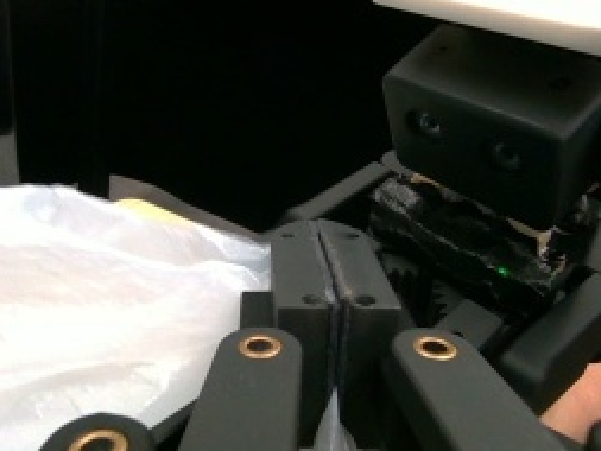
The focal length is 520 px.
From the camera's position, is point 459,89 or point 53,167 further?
point 53,167

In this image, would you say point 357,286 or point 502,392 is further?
point 357,286

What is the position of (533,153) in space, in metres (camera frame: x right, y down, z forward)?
(0.051, -0.016, 0.117)

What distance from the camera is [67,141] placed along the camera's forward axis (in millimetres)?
1537

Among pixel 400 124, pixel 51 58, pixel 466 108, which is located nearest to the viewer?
pixel 466 108

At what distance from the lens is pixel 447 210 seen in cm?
14.3

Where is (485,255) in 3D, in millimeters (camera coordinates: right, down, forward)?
(45, 7, 129)

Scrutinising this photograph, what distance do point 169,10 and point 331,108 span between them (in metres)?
0.581

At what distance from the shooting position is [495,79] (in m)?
0.125

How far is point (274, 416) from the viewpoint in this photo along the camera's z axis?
0.203 ft

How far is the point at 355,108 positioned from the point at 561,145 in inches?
50.32

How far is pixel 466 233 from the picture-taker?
135mm

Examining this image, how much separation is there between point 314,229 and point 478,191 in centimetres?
4.3

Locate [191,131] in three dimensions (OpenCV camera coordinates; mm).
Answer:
(-342, -292, 1592)

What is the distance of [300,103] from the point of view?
4.637ft

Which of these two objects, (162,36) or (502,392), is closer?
(502,392)

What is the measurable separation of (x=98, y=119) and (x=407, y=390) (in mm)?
1651

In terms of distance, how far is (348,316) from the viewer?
3.36 inches

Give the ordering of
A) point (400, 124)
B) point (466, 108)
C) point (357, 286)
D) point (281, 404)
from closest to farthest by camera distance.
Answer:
point (281, 404) < point (357, 286) < point (466, 108) < point (400, 124)

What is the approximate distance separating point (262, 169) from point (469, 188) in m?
1.406

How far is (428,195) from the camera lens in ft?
0.487

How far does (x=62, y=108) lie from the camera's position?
1.483m

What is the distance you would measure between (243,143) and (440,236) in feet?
4.687
